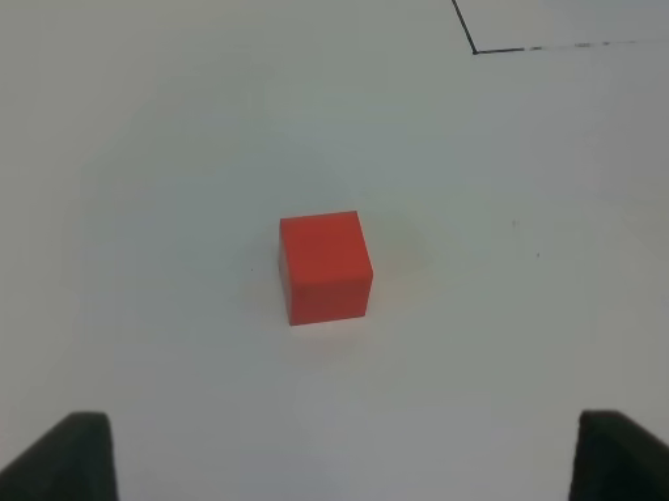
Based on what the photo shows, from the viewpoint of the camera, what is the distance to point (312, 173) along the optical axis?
0.47m

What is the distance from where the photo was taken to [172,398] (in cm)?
37.9

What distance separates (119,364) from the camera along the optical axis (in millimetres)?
388

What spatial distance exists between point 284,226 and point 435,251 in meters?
0.09

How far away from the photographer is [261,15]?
1.794 feet

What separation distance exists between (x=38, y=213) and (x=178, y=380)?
0.435ft

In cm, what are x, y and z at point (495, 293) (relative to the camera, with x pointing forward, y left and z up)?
(42.2, -8.5, -2.3)

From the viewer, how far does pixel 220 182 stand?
1.502ft

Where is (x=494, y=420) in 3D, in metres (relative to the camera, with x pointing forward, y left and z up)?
(0.380, -0.075, -0.080)

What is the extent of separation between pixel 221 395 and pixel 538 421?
0.493 feet

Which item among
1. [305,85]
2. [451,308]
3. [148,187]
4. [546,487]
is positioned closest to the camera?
[546,487]

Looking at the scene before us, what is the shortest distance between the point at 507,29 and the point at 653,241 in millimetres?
188

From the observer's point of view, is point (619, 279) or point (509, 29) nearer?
point (619, 279)

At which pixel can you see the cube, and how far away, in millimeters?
(324, 266), 376 millimeters

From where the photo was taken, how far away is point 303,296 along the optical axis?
38.1cm

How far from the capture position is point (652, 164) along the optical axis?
1.576ft

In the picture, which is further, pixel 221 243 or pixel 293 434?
pixel 221 243

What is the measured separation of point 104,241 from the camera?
43.0cm
